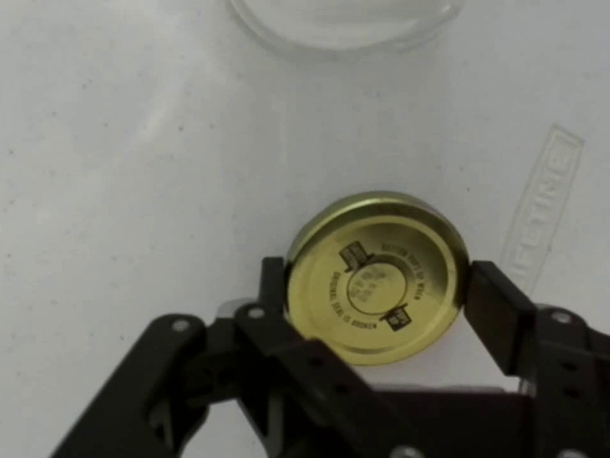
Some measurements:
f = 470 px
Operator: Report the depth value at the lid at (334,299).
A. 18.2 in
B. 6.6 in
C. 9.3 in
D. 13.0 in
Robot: B. 6.6 in
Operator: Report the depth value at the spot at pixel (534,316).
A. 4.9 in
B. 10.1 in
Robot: A. 4.9 in
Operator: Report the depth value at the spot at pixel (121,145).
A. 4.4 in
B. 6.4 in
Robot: B. 6.4 in
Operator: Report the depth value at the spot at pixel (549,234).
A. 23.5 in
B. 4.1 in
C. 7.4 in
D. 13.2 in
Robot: C. 7.4 in
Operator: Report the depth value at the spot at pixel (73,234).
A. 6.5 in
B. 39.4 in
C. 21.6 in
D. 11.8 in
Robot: A. 6.5 in
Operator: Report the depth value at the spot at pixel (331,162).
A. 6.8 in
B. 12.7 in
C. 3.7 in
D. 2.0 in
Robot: A. 6.8 in
